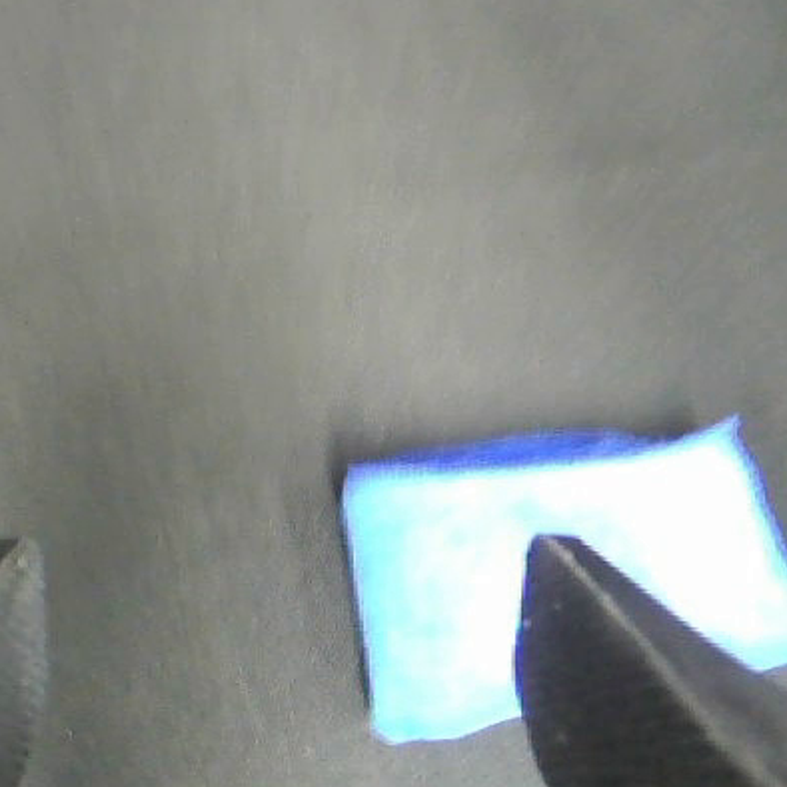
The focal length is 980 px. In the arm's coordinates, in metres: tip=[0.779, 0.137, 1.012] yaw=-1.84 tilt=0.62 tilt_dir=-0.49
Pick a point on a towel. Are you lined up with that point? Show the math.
Towel: pixel (440, 520)
Where the gripper would land if lowered vertically: (150, 590)
Offset right in the picture: about 0.106 m
Offset up in the picture: about 0.027 m
Picture right, in the arm's axes = (cos(yaw), sin(yaw)) = (cos(-1.84), sin(-1.84)) = (-0.266, -0.964)
Picture up, in the arm's axes = (-sin(yaw), cos(yaw)) = (0.964, -0.266)
Move = offset right * picture right + offset up * picture up = 0.106 * (-0.266, -0.964) + 0.027 * (0.964, -0.266) = (-0.002, -0.109) m
Target = tip + move = (0.779, 0.137) + (-0.002, -0.109) = (0.777, 0.028) m
Length of the move = sqrt((-0.002)^2 + (-0.109)^2) = 0.109 m
Lined up (within 0.02 m)? 0.109 >= 0.02, so no
